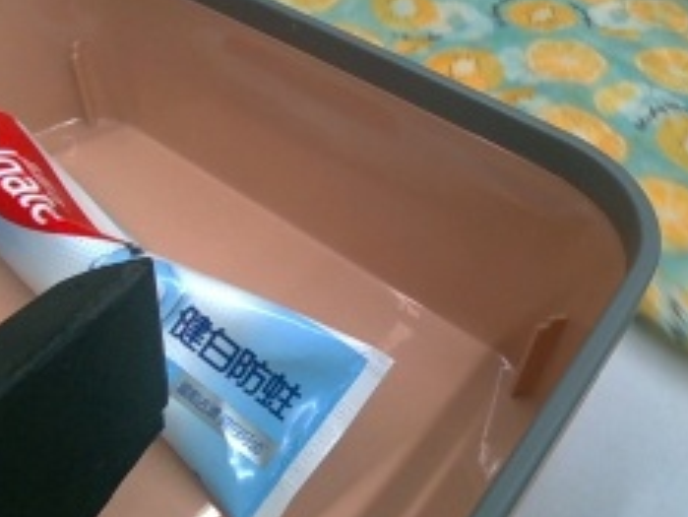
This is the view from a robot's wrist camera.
For this image, determine the depth of the pink tray at <589, 193>. Answer: 16.5 centimeters
Using depth, how far is the point at <462, 453> from the toothpaste tube at <246, 379>? Answer: 7.1 centimeters
How far off is the point at <462, 453> from whoever took this picture? Answer: 20.0 centimeters
How far back from the lens is the toothpaste tube at <246, 379>? Answer: 18.4 centimeters
how far away is the point at <137, 290> from the camera in this shot Answer: 8.3 centimeters
Depth estimate for the point at <36, 385>, please. Answer: 6.6 centimeters
Is the camera more than 10 centimeters away from the point at <462, 208>? Answer: yes
